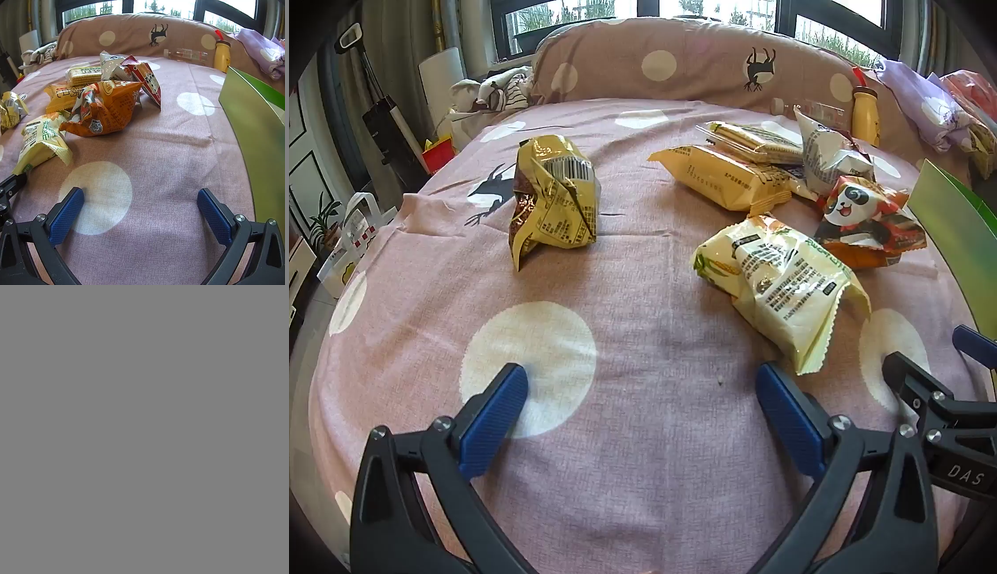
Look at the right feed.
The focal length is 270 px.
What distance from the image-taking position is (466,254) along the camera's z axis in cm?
15.0

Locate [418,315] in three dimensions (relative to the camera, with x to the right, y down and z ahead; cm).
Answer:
(-13.3, 1.6, 12.0)

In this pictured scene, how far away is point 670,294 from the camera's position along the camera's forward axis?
0.134 metres

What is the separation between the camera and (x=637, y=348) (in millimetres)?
115

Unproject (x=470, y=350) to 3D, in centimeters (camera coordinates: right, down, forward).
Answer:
(-8.5, 3.0, 11.2)

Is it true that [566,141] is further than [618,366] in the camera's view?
Yes

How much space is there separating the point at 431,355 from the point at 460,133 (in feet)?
1.799

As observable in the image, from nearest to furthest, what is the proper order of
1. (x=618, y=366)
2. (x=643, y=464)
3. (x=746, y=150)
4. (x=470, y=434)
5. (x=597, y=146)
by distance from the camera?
1. (x=470, y=434)
2. (x=643, y=464)
3. (x=618, y=366)
4. (x=746, y=150)
5. (x=597, y=146)

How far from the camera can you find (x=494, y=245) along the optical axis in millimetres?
156

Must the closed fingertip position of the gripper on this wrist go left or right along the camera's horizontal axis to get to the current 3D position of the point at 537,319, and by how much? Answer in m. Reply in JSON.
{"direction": "left", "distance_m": 0.051}

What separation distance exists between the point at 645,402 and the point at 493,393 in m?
0.058

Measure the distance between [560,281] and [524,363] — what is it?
0.049 m

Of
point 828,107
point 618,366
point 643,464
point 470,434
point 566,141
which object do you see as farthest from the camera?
point 828,107

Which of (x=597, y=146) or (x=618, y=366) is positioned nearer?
(x=618, y=366)

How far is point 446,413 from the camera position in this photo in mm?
90

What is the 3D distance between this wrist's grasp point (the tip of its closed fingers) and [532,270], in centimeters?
7.9

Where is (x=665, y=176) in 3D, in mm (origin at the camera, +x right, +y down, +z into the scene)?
(17, -92, 207)

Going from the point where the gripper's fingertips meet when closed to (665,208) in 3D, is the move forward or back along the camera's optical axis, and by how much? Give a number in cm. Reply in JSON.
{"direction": "forward", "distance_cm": 4.8}

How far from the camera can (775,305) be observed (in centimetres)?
10.2

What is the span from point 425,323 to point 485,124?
19.69 inches

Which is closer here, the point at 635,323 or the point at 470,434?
the point at 470,434

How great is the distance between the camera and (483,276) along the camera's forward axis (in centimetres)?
14.1

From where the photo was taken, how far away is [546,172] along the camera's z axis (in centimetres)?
11.8

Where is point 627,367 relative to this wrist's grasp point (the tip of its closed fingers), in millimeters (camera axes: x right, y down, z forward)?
(-7, -2, -21)

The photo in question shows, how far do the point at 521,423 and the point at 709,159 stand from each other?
0.180m

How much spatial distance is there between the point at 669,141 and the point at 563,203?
0.178 metres

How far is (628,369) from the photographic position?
0.109m
